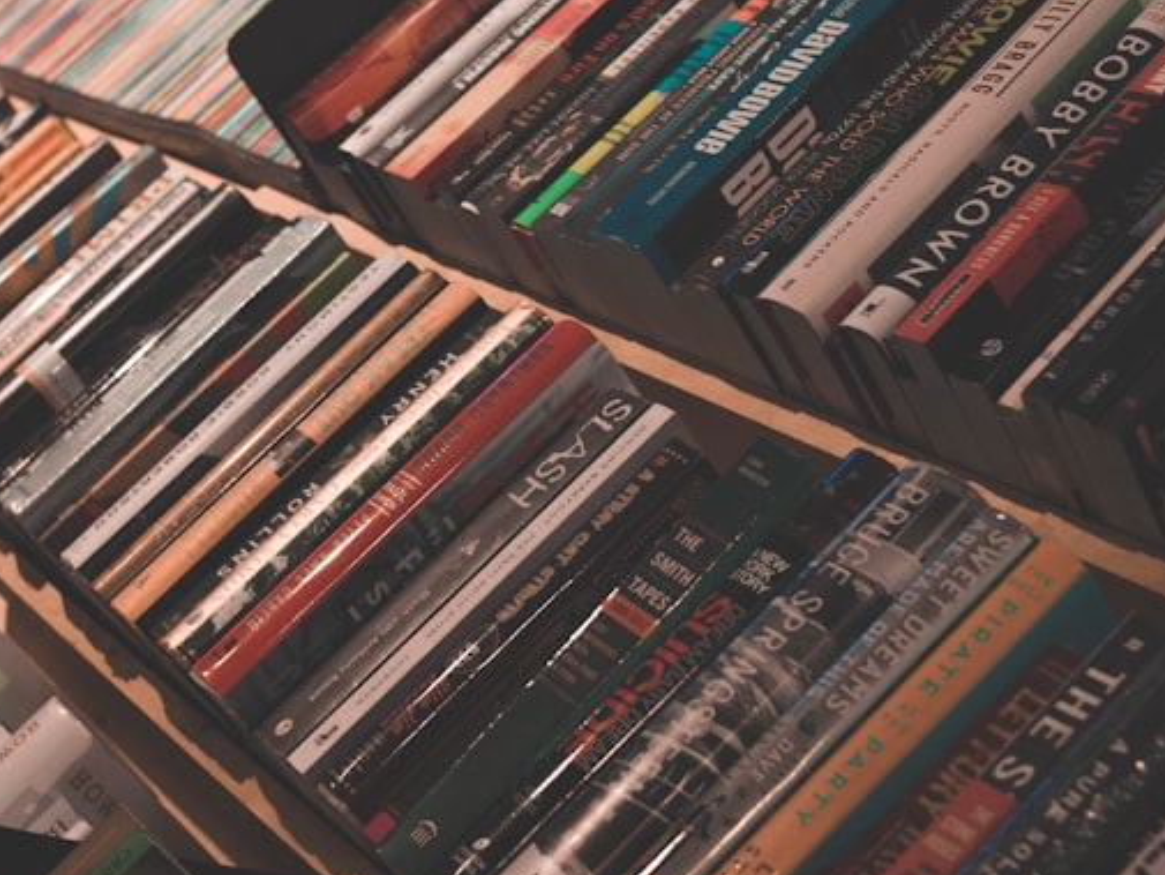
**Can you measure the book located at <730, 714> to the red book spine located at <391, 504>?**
0.23 meters

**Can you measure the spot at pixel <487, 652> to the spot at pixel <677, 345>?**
0.17 meters

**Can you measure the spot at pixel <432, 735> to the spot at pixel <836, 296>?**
0.23 meters

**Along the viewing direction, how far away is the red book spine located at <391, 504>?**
1.27 meters

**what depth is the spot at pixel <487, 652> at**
1.21 meters

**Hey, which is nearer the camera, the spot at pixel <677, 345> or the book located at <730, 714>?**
the book located at <730, 714>

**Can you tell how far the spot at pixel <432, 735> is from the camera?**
1.19 meters

